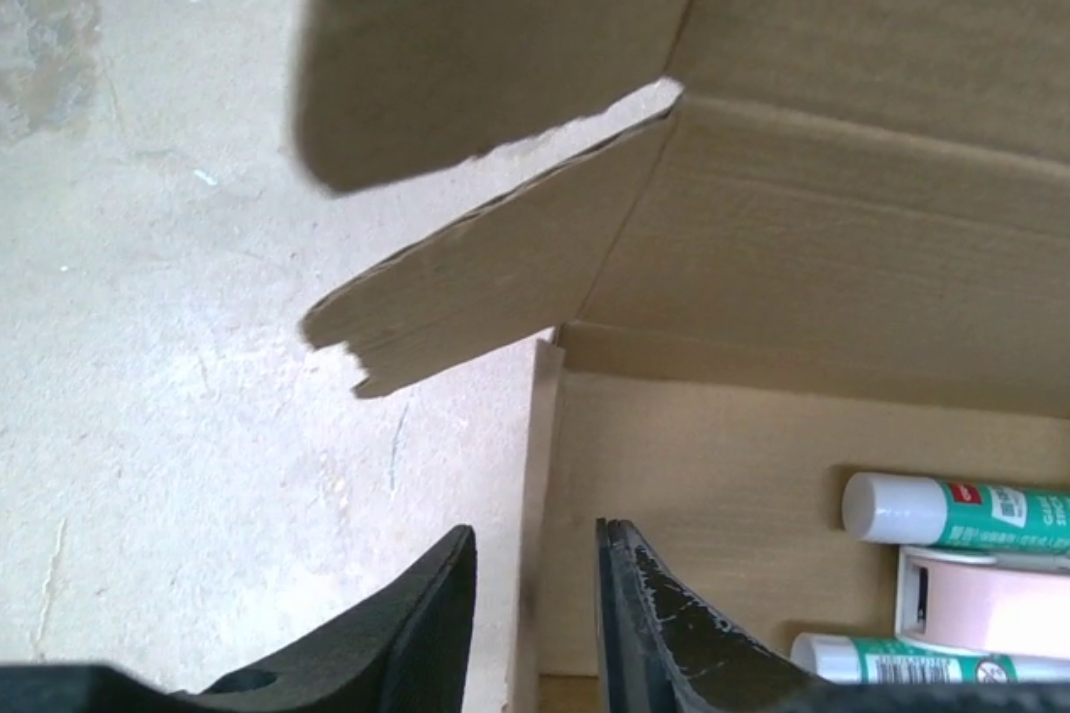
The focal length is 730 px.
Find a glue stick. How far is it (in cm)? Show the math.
Position in the image: (898, 508)
Edge pixels: (983, 551), (988, 485)
Size in pixels = √((988 − 983)² + (551 − 485)²) = 66 px
True size ≈ 1.9 cm
Distance from the camera = focal length × true size ÷ size in pixels = 730 × 1.9 ÷ 66 = 21.0 cm
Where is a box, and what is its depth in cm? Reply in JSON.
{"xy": [923, 253], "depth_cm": 10.7}
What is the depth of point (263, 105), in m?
0.25
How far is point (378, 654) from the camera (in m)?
0.08
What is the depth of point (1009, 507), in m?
0.20
